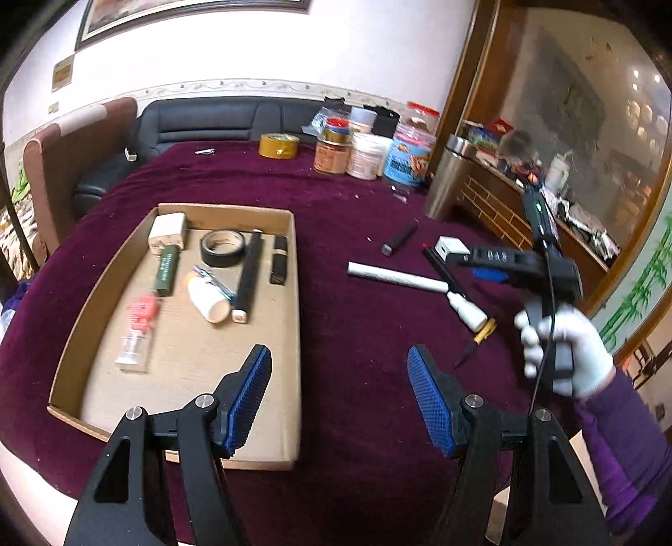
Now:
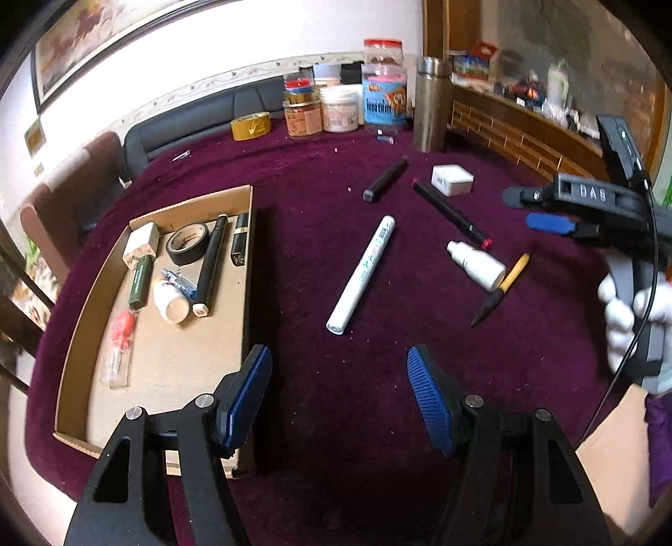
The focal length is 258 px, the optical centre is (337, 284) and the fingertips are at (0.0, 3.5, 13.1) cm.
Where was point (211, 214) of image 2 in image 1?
[243, 225]
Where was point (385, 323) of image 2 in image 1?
[395, 357]
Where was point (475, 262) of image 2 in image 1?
[466, 309]
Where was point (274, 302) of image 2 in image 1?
[305, 325]
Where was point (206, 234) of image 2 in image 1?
[243, 244]
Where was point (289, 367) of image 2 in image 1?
[320, 383]
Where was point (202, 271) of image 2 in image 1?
[241, 280]
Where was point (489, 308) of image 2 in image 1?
[470, 353]
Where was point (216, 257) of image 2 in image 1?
[254, 270]
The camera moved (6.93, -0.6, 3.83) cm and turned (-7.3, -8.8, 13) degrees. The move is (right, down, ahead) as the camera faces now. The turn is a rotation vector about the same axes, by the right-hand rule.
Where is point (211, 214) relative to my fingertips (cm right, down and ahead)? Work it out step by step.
Match in image 1: (243, 225)
Lens distortion: too large to triangulate
Depth by eye ≈ 29.6 cm
Right of the camera ≈ -16.2 cm
Down from the camera ≈ -9.0 cm
Offset = (right, down, depth) − fingertips = (-16.2, -9.0, 29.6) − (0.0, 3.5, 13.1) = (-16.2, -12.5, 16.5) cm
Between the fingers? no
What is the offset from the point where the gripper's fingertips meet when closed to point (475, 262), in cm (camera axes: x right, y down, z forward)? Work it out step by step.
Match in image 1: (466, 309)
Lens distortion: too large to triangulate
Depth by eye ≈ 21.2 cm
Right of the camera ≈ 12.6 cm
Down from the camera ≈ -2.0 cm
Offset = (right, down, depth) − fingertips = (12.6, -2.0, 21.2) − (0.0, 3.5, 13.1) = (12.6, -5.5, 8.1) cm
Between the fingers? no
